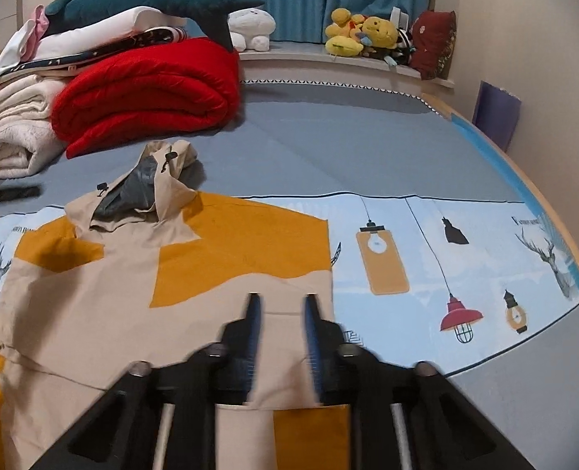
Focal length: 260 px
Out of the spot at [213, 46] and the spot at [68, 240], closest to the camera is the spot at [68, 240].
Relative to the camera, the spot at [209, 252] sits at a depth of 32 centimeters.
From where the picture was taken, the spot at [465, 360] is about 24 centimeters away.
The spot at [133, 258] lies at roughly 32 centimeters from the camera.
From the lens, the spot at [287, 108] is about 73 centimeters away.
distance from the spot at [209, 252] to the spot at [68, 240] is roughly 25 centimeters
